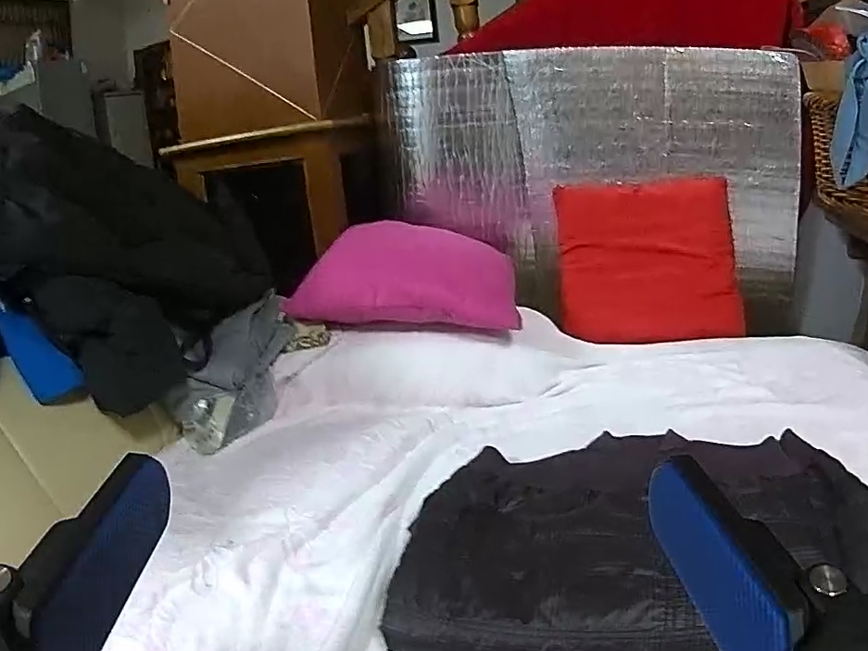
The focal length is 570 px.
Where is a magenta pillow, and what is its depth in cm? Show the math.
Location: (389, 270)
Edge pixels: (310, 269), (514, 278)
Span in pixels = √((514 − 310)² + (278 − 269)²) = 204 px
True span ≈ 36.6 cm
Depth = focal length × true span / span in pixels = 570 × 36.6 / 204 = 102.3 cm
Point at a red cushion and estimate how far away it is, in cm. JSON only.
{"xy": [647, 254], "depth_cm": 111.6}
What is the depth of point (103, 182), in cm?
76.6
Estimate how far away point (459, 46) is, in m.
1.22
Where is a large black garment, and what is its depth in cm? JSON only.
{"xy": [538, 563], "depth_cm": 45.1}
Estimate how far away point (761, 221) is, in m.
1.13
